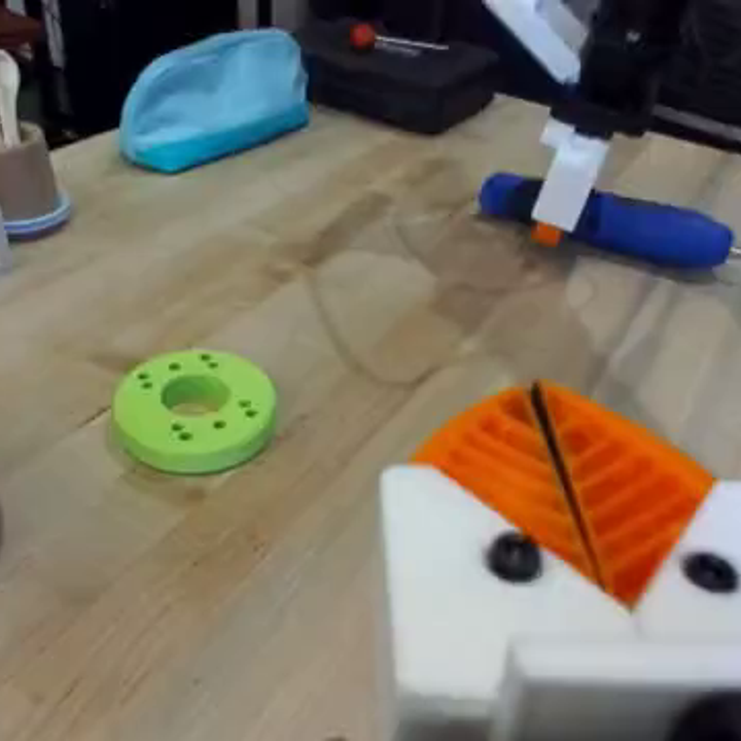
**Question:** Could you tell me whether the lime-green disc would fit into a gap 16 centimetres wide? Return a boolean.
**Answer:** True

